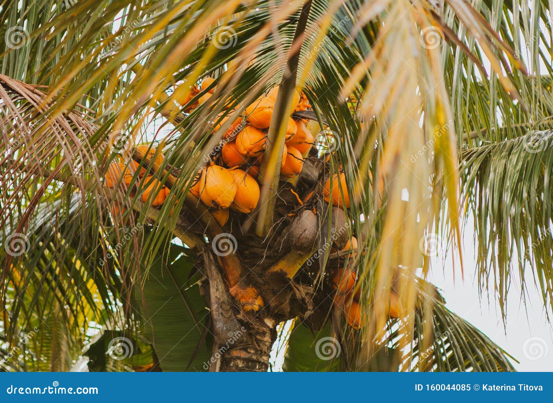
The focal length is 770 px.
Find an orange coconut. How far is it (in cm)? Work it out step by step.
Pixel: (245, 192)
Opposite edges: (241, 169), (247, 212)
Size in the image = √((247 - 241)² + (212 - 169)²) = 43 px
True size ≈ 20.6 cm
Distance = focal length × true size / size in the image = 770 × 20.6 / 43 = 368.9 cm
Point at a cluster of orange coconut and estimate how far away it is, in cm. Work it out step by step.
Pixel: (247, 154)
Opposite edges: (208, 206), (297, 92)
Size in the image = √((297 - 208)² + (206 - 92)²) = 145 px
True size ≈ 68.4 cm
Distance = focal length × true size / size in the image = 770 × 68.4 / 145 = 363.2 cm
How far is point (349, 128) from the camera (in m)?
2.764
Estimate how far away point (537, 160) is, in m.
3.516
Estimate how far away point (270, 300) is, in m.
3.844
